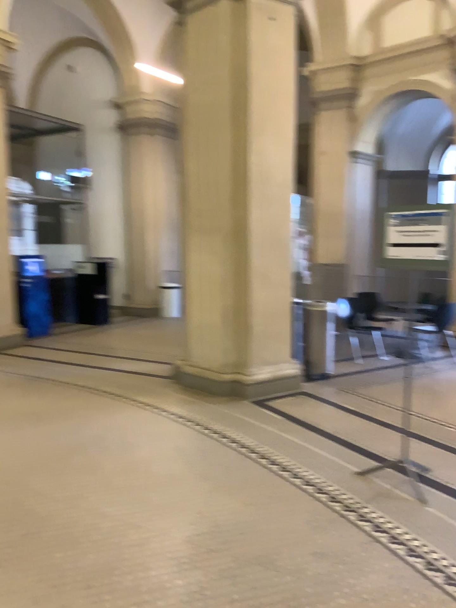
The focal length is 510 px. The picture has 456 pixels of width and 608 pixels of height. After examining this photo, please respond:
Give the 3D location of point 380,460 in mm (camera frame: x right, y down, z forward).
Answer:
(1106, 1182, 3678)

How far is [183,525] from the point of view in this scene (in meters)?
2.84

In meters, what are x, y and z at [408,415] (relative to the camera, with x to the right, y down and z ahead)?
(1.63, 1.07, 4.58)

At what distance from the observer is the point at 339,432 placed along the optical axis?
4.22m

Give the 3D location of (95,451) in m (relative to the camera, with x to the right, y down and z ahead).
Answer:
(-1.00, 1.16, 3.84)

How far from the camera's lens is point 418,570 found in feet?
8.03

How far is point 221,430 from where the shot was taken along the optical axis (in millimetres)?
4293

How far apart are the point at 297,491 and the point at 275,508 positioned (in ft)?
0.83

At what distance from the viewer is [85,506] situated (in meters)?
3.04

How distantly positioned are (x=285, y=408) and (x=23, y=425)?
234 centimetres

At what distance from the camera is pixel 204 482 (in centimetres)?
334

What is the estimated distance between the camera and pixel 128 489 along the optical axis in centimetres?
324

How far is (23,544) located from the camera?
105 inches

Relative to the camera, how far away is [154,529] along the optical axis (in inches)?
110

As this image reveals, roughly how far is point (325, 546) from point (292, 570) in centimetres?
27
